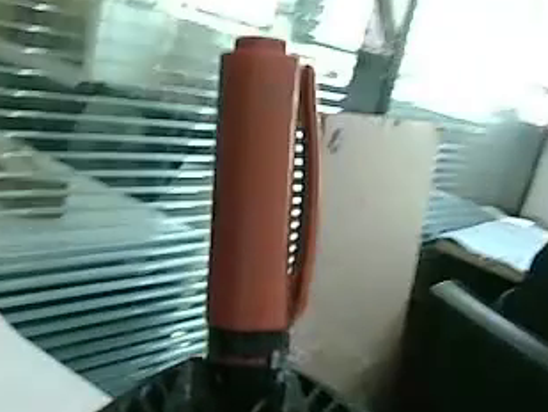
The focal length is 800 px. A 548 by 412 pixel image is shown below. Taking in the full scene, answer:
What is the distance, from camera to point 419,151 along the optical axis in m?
1.555

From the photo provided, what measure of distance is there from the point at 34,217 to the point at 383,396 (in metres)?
0.977

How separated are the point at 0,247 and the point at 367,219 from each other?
703 millimetres

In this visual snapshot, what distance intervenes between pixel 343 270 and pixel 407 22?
1.509ft

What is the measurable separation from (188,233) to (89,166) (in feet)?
0.749

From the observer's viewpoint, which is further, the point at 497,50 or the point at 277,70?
the point at 497,50

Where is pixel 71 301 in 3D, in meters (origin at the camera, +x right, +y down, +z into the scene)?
(-0.267, 0.126, 1.053)

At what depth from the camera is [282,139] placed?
0.128 metres

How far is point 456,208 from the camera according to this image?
6.164 feet

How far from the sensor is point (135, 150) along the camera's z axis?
1.067 m

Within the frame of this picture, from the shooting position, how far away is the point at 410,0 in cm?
144.0

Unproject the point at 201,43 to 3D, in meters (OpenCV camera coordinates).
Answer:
(-0.098, -0.217, 1.090)

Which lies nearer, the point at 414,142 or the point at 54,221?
the point at 54,221

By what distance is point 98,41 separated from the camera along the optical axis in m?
0.960

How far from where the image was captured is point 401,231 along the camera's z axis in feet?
5.144

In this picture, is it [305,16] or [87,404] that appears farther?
[305,16]

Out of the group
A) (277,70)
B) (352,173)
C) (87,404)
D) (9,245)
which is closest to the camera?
(277,70)

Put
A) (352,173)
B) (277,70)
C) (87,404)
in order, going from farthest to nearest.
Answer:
(352,173)
(87,404)
(277,70)

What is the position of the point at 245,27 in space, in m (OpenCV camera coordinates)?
(-0.040, -0.251, 1.145)

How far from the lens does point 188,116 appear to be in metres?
1.113

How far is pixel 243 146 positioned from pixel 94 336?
1.023 m

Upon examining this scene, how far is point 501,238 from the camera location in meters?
2.016

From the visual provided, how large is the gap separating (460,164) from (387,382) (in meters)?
0.520
